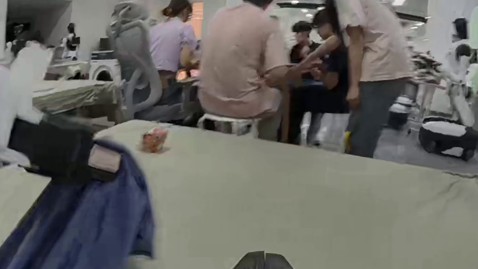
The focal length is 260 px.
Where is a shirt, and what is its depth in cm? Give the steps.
Position in the image: (242, 44)
Endpoints: (239, 117), (250, 3)
Span in pixels = √((250 - 239)² + (117 - 3)²) = 115 px
Physical span ≈ 66.3 cm
Distance = focal length × physical span / span in pixels = 260 × 66.3 / 115 = 149.9 cm
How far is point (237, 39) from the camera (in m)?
1.358
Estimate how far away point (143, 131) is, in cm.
111.0
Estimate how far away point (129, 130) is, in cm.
110.7
